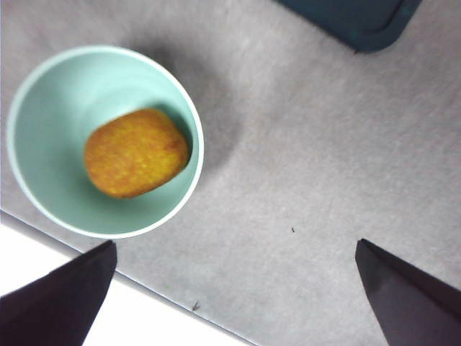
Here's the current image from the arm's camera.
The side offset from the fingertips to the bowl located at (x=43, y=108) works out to 129 mm to the left.
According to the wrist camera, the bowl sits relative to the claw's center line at 33 mm up.
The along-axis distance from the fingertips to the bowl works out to 115 mm.
